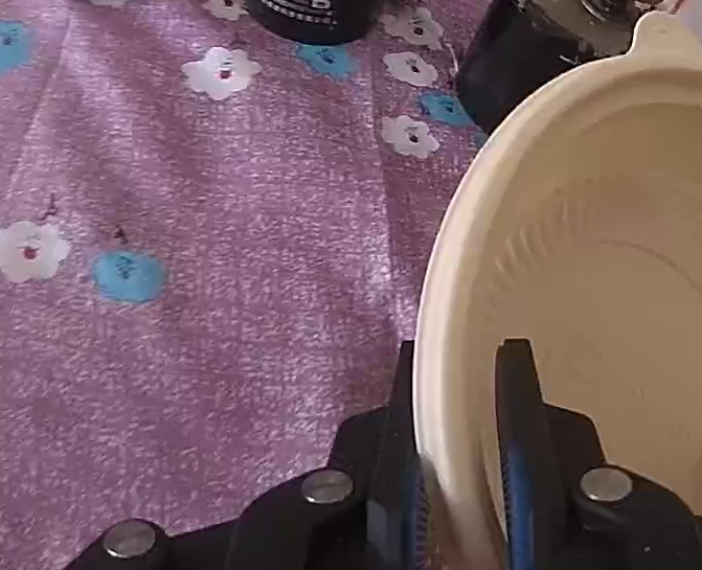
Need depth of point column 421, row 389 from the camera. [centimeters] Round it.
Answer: About 10 centimeters.
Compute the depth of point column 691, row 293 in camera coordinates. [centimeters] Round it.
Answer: About 15 centimeters.
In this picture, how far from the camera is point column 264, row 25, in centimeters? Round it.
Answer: About 23 centimeters.
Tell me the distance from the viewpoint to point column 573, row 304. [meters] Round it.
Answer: About 0.15 meters.
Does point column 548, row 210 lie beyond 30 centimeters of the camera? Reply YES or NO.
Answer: NO.
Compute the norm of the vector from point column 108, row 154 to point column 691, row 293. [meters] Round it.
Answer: About 0.17 meters.
